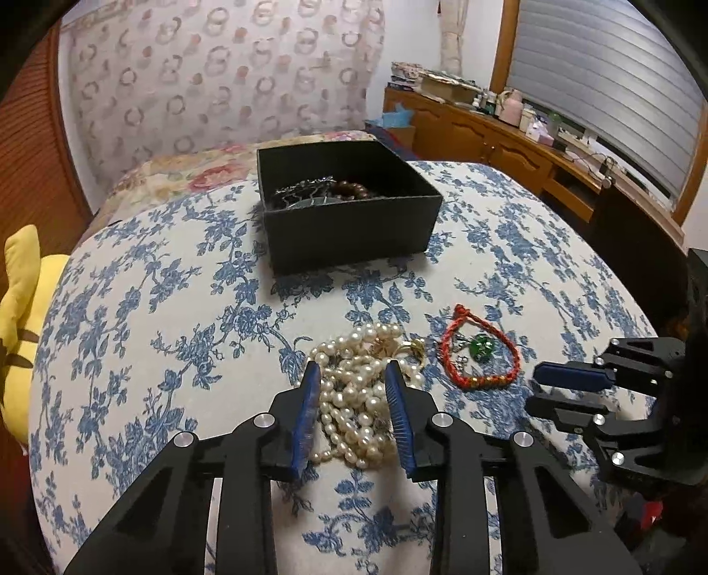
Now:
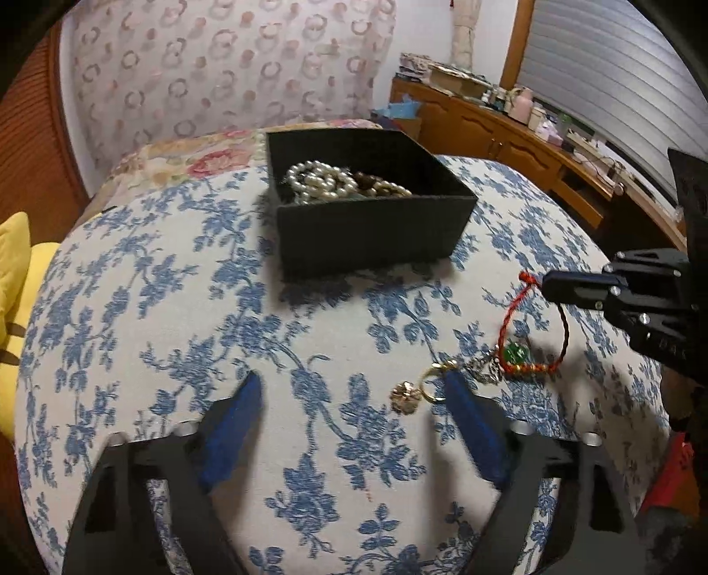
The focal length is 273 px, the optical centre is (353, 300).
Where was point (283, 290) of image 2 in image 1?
[274, 284]
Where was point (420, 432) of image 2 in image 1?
hidden
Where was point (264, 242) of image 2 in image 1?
[258, 245]
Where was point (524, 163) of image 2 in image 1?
[515, 164]
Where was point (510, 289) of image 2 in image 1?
[483, 278]
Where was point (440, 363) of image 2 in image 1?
[411, 342]
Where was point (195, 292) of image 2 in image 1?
[199, 289]
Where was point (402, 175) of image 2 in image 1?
[381, 181]
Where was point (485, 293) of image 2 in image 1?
[458, 282]
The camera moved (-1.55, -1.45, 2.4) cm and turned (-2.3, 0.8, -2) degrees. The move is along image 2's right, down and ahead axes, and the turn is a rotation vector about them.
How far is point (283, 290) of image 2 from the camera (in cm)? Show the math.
Same point in image 1: (274, 284)
Lens distortion: small
Corrected for the turn = (274, 284) rotated by (2.3, -0.8, 2) degrees = (270, 270)
Disparity in y = 270 − 290 = -20 px
Pixels from centre = 270 − 300 = -30 px
Depth = (focal length × move down − pixels from centre × move ahead) / disparity = (273 × (-1.45) − (-30) × 2.4) / (-20) = (-395.85 − (-72)) / (-20) = -323.85 / (-20) = 16.2 cm
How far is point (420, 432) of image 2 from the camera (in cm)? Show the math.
Same point in image 1: hidden, so can't triangulate
Depth by eye ≈ 12.2 cm
